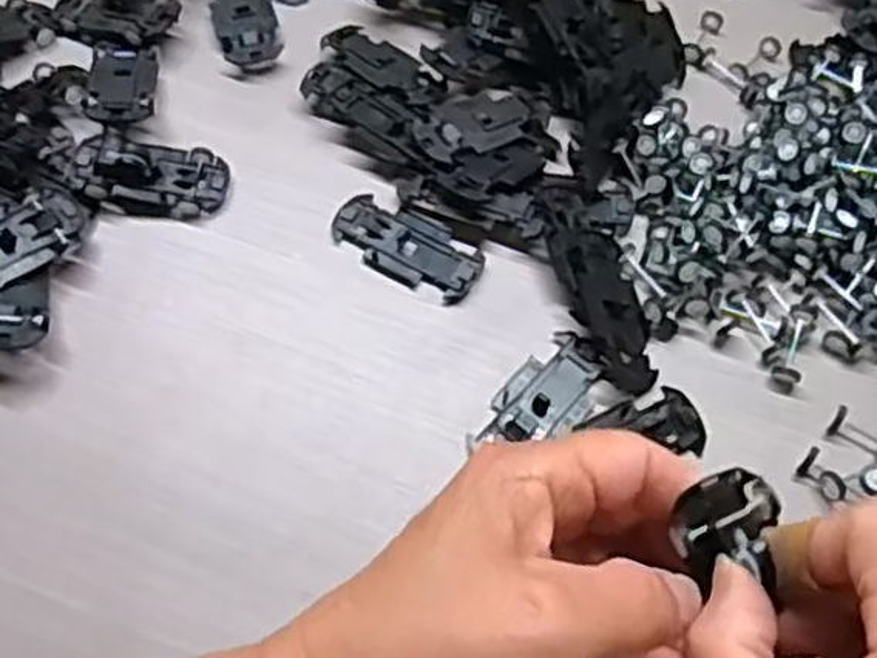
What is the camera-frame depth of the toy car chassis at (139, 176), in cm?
41.4
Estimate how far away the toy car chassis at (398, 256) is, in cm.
40.4
